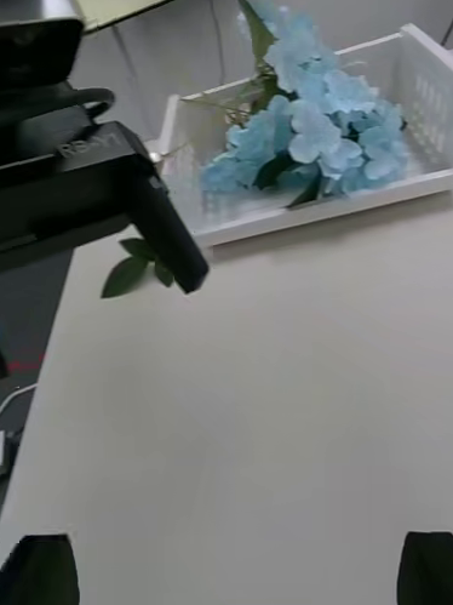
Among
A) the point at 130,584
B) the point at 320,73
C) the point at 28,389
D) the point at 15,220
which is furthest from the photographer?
the point at 28,389

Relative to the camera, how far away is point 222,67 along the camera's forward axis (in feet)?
6.775

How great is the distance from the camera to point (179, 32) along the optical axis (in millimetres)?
1965

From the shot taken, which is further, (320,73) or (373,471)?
(320,73)

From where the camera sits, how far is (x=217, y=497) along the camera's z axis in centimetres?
37.9

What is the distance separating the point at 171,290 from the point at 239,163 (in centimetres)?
20.0

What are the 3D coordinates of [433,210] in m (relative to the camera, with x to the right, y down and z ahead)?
(0.243, -0.108, 0.560)

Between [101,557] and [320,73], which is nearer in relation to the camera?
[101,557]

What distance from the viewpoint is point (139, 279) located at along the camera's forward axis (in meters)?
0.625

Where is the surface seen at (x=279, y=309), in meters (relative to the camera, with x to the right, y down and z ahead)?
(0.057, 0.008, 0.513)

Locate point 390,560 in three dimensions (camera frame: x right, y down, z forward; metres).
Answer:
(0.110, 0.173, 0.313)

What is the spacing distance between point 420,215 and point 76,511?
0.482m

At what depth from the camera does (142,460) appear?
42.4cm

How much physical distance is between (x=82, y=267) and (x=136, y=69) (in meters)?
1.674

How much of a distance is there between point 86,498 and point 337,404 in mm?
234

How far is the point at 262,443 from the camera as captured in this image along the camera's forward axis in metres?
0.403

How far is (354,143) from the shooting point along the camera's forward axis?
0.539 m

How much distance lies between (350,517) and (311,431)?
7.7cm

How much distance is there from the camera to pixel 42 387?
53.0 centimetres

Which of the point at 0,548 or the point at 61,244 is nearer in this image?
the point at 61,244

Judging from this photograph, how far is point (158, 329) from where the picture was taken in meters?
0.545

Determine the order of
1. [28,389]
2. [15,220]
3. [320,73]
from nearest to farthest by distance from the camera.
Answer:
[15,220] < [320,73] < [28,389]

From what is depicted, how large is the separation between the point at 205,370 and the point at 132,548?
0.176 metres
